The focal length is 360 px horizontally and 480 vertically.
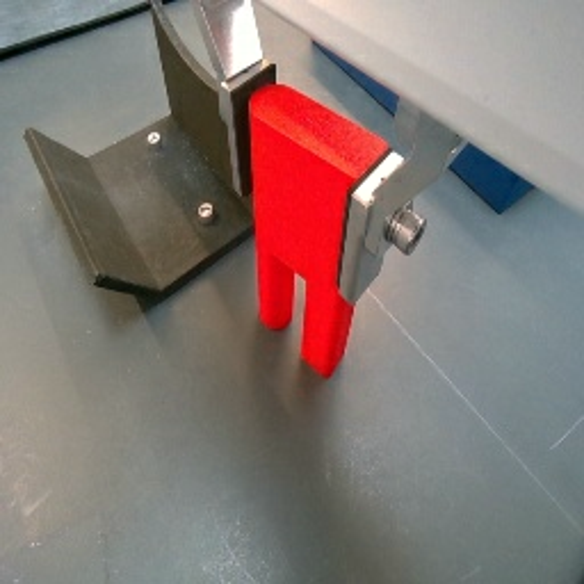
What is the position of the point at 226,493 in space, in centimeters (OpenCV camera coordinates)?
(-2.7, 7.0, 16.3)

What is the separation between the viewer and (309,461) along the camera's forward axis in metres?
0.170

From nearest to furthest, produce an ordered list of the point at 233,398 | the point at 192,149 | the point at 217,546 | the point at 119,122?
the point at 217,546 → the point at 233,398 → the point at 192,149 → the point at 119,122

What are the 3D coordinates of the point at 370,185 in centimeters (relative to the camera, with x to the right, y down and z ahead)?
(2.7, -2.5, 11.1)

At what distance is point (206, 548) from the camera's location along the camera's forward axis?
0.152m

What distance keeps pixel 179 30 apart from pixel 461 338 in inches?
14.00

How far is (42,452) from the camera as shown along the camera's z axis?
17.0cm

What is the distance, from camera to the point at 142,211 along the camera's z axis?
23.7 centimetres

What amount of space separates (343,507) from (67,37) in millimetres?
420

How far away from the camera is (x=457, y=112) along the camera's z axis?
69 mm

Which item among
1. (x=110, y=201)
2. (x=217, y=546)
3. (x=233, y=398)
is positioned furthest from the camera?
(x=110, y=201)

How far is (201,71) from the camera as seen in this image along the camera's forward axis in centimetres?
22.2

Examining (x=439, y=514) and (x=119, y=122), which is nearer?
(x=439, y=514)

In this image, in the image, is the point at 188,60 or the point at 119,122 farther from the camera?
the point at 119,122

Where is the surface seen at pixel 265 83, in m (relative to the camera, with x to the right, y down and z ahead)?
(-0.008, -0.061, 0.137)

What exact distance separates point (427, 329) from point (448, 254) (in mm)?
50

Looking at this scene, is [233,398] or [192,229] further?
[192,229]

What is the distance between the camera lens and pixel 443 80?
69 mm

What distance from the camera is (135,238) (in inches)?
8.87

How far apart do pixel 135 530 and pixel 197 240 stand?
4.92 inches

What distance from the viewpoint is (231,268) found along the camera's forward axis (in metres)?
0.224

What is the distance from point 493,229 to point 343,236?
0.170 m

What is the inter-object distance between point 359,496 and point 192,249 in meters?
0.141
